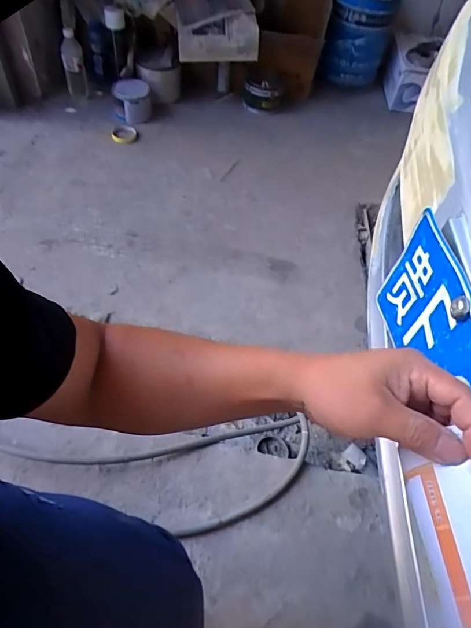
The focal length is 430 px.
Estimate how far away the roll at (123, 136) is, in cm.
141.0
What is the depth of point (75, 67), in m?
1.413
